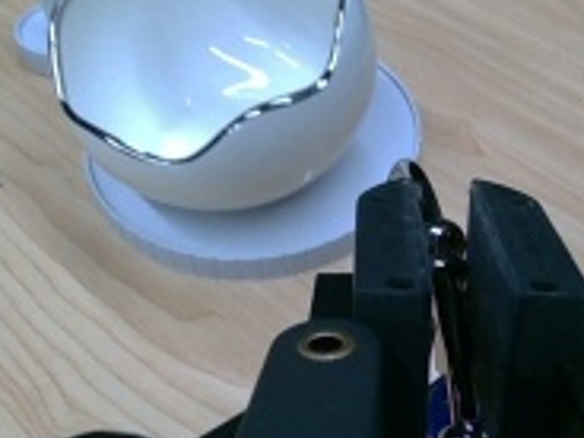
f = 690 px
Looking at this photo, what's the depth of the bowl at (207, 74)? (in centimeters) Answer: 34.5 centimetres
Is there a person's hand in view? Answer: No, there is no hand in view.
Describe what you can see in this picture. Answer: A shiny white bowl with a wavy, silver-coloured rim sits on a round, pale disc on a light wood-grain surface. At the lower right, the dark jaws of a gripper have a thin, shiny dark metallic object between them. Part of another pale round object shows at the upper left.
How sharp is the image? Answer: It is rather soft and low in detail, with slightly blurred edges.
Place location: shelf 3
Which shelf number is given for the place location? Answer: Shelf 3
